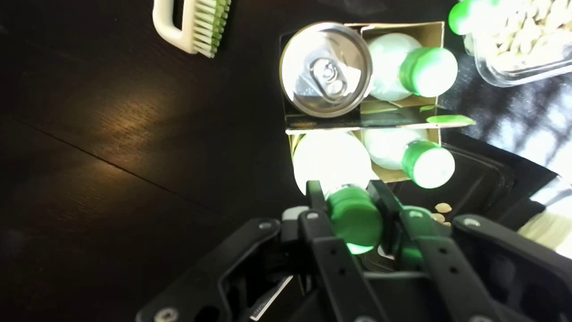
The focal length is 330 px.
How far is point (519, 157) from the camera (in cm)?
36.6
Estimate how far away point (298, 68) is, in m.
0.19
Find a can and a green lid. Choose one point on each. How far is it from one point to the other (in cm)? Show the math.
Can: pixel (326, 66), depth ~ 19.1 cm
Green lid: pixel (430, 68), depth ~ 17.2 cm
Gap in the image plane ~ 5.2 cm
Depth gap = 19.1 - 17.2 = 1.9 cm
Total distance = sqrt(gap in the image plane**2 + depth gap**2) = sqrt(5.2**2 + 1.9**2) = 5.5 cm
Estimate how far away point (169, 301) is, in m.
0.08
